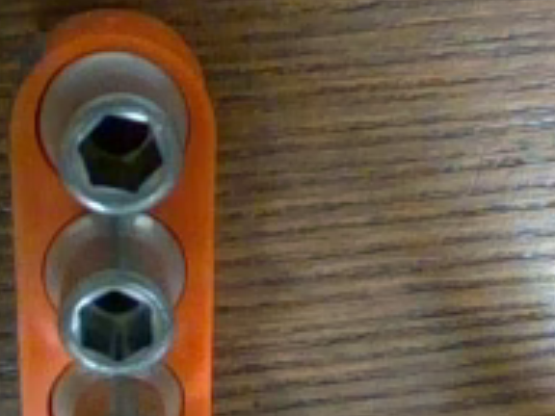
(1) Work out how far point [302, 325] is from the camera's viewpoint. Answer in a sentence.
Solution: It's 9.3 cm away.
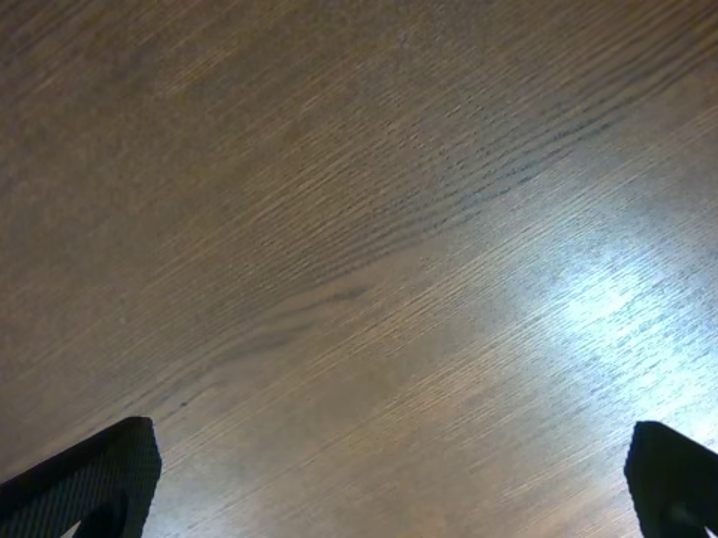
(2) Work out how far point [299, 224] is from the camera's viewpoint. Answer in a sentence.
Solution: It's 25.7 cm away.
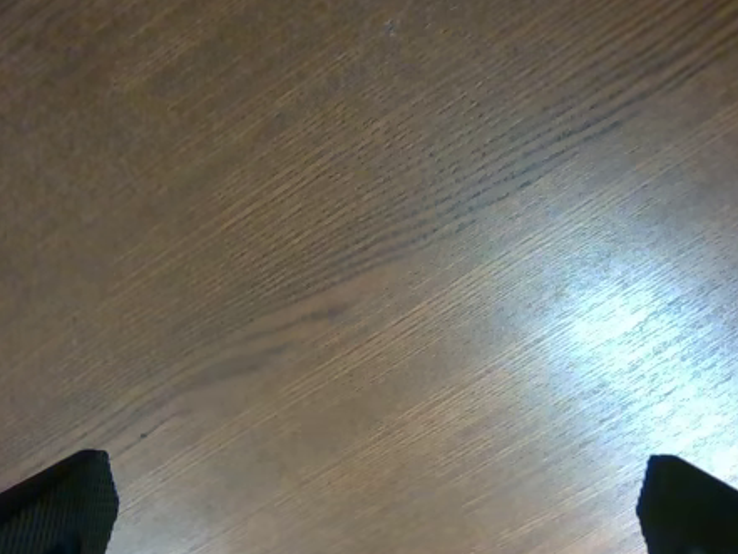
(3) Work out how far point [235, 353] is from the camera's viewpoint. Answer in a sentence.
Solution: It's 27.3 cm away.
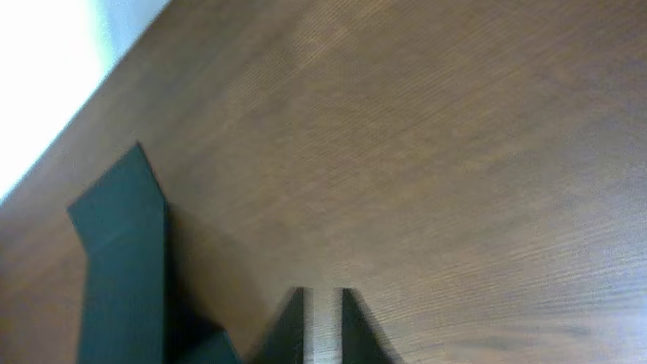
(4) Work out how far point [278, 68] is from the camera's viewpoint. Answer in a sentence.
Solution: It's 30.1 cm away.
